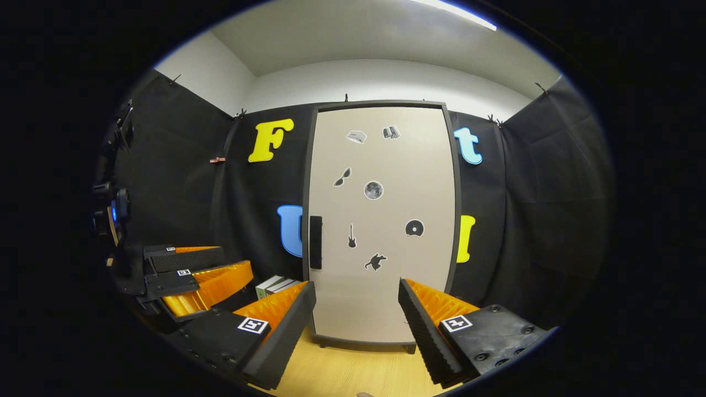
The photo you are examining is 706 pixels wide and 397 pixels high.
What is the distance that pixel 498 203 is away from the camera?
76.5 centimetres

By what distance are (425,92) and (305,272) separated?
4.590 feet

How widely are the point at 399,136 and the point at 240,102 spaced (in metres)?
1.47

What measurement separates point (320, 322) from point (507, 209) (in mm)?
1099

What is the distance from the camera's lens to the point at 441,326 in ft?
0.20

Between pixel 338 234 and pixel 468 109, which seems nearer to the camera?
pixel 338 234

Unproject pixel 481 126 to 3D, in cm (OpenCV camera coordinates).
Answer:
(79.7, -54.1, 80.3)

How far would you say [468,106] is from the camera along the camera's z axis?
0.92 meters

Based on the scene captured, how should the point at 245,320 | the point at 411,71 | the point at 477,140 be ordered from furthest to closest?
the point at 411,71 > the point at 477,140 > the point at 245,320

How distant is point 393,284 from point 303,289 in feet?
1.07

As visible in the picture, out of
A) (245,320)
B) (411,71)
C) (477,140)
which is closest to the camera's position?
(245,320)

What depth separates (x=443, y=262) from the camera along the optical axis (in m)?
0.36

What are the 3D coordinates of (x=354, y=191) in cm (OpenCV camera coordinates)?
(0.2, -3.0, 42.3)

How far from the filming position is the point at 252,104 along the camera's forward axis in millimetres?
1096

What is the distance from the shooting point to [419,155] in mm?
396

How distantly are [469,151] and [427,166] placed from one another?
65.4cm

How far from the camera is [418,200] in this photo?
1.273 feet

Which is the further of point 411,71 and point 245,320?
point 411,71

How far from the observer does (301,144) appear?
36.90 inches

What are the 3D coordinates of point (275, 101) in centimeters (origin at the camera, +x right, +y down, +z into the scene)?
(-62.4, -91.4, 109.3)

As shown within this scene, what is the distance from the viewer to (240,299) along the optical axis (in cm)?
74.0

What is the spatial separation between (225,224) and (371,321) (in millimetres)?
1024

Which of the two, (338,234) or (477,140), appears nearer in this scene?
(338,234)
